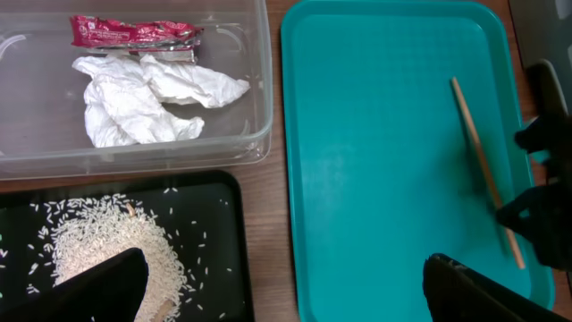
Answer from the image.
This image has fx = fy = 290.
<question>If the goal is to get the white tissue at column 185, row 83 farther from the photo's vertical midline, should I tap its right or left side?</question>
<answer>right</answer>
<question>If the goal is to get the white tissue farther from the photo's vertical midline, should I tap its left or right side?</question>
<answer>right</answer>
